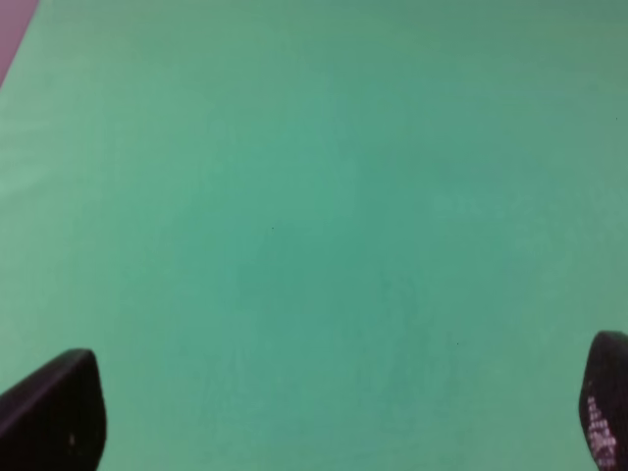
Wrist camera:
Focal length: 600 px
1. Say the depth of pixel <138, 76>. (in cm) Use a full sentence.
Pixel <138, 76> lies at roughly 46.7 centimetres from the camera.
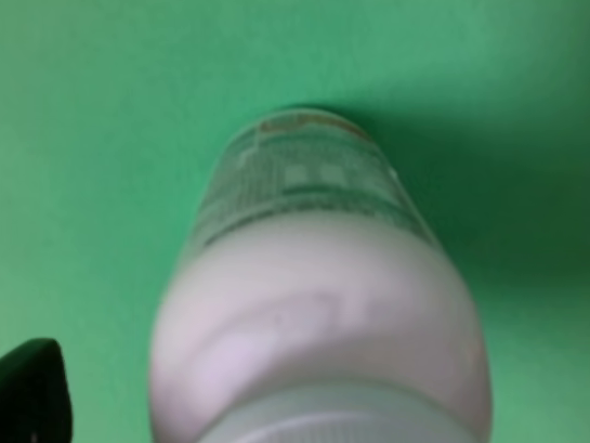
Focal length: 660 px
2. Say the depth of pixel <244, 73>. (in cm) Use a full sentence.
Pixel <244, 73> lies at roughly 20.1 centimetres from the camera.
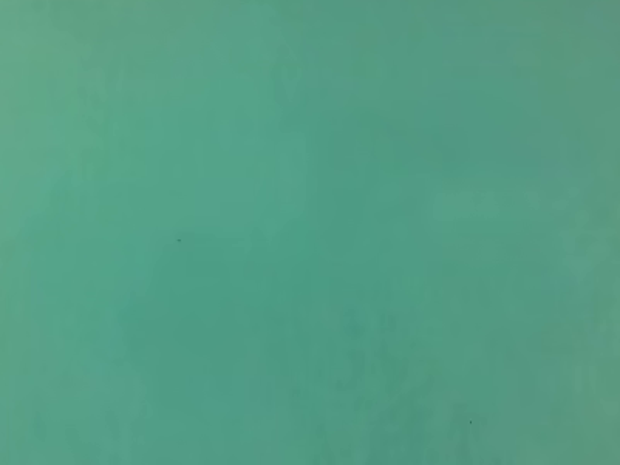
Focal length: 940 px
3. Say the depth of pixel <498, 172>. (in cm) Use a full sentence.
Pixel <498, 172> lies at roughly 43.2 centimetres from the camera.
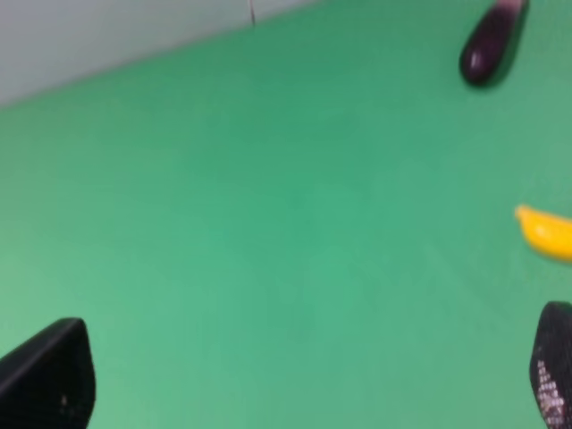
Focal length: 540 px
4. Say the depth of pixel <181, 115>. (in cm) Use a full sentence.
Pixel <181, 115> lies at roughly 61.6 centimetres from the camera.
